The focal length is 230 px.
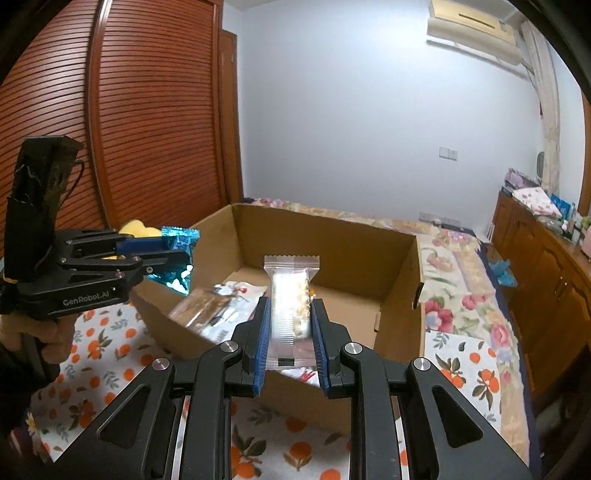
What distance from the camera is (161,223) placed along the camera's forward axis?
2.904ft

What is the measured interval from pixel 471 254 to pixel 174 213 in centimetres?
147.4

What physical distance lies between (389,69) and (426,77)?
0.996 ft

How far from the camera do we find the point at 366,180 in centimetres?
183.6

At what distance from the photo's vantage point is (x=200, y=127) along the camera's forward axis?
3.154ft

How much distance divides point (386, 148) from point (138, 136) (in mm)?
1726

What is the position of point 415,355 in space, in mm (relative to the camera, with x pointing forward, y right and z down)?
(131, 90, 79)

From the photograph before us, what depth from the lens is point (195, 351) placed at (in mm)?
177

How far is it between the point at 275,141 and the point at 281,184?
16.68 inches

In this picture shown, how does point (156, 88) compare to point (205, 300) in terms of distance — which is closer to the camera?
point (205, 300)

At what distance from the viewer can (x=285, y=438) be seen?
0.167m

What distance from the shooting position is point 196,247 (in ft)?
1.039

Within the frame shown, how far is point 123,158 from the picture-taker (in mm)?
635

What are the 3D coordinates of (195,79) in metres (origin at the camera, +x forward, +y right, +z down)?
(0.815, -0.455, -0.799)

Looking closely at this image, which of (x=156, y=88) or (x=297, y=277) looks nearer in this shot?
(x=297, y=277)

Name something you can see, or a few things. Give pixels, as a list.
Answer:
- clear pack [290, 295]
- orange-print sheet [96, 347]

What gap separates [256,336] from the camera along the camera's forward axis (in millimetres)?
82

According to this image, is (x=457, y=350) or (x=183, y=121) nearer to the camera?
(x=457, y=350)
